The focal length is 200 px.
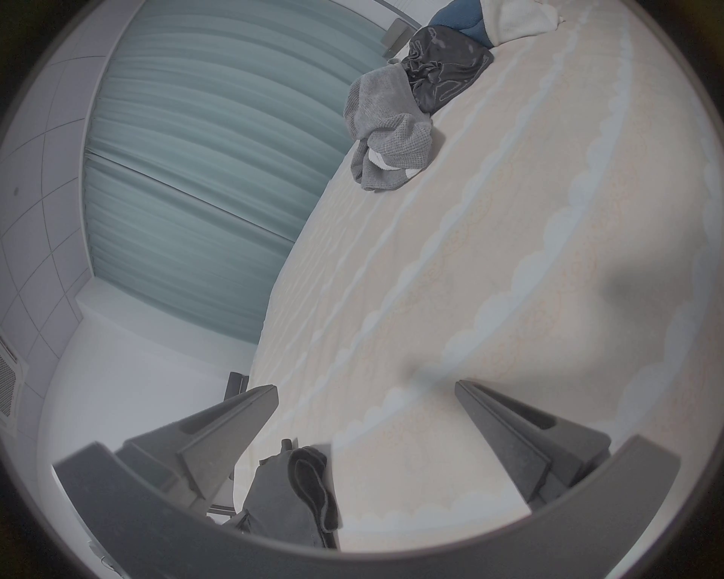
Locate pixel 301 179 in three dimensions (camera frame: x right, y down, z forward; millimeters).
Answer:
(-422, -765, 1224)

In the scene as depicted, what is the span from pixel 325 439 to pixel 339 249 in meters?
0.28

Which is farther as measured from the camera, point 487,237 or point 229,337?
point 229,337

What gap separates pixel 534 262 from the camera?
0.257 ft

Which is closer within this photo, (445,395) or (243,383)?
(445,395)

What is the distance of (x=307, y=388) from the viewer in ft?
0.82

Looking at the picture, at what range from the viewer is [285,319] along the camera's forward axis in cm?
53.3

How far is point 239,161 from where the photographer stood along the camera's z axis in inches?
41.32

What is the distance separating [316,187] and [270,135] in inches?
18.72

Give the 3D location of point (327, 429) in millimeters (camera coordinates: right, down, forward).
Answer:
(-35, 145, 175)

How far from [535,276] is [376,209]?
229mm

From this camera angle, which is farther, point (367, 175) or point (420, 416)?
point (367, 175)

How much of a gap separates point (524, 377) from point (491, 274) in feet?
0.19

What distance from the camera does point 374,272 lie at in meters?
0.21

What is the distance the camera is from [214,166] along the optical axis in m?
1.03

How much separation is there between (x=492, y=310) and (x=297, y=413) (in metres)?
0.28

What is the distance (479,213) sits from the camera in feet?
0.38

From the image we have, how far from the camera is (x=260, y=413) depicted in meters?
0.07

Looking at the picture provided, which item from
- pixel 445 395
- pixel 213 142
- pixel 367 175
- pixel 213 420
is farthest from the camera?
pixel 213 142

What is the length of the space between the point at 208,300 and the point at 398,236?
2.32 metres

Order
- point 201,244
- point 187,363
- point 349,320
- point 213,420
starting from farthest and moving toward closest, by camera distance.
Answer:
1. point 187,363
2. point 201,244
3. point 349,320
4. point 213,420

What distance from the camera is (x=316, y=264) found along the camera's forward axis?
17.97 inches

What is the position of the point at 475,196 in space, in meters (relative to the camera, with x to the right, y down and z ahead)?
(0.084, -0.069, 0.124)
